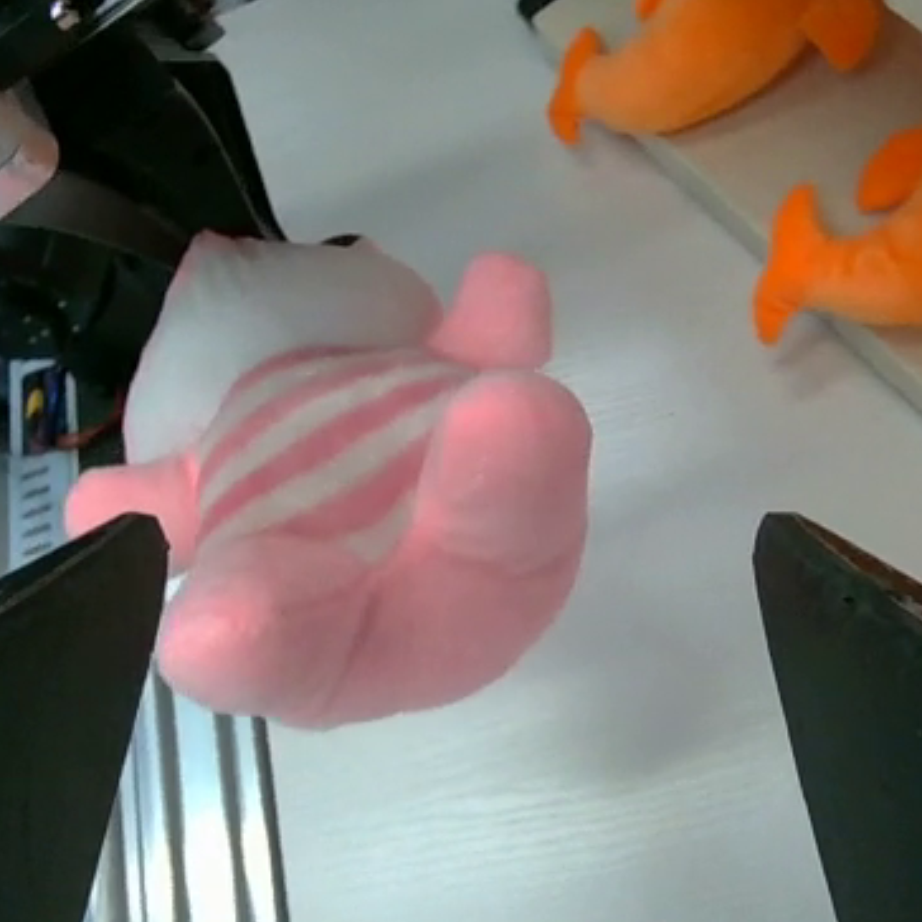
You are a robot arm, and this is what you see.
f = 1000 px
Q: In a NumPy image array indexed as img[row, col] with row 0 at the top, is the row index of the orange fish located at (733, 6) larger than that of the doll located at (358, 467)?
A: no
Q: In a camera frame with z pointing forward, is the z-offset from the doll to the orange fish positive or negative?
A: positive
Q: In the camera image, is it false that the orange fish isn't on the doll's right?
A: yes
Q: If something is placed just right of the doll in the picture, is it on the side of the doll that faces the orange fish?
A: yes
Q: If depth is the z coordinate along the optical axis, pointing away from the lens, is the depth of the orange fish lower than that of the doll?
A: no
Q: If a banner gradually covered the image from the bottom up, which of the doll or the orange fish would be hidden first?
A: the doll
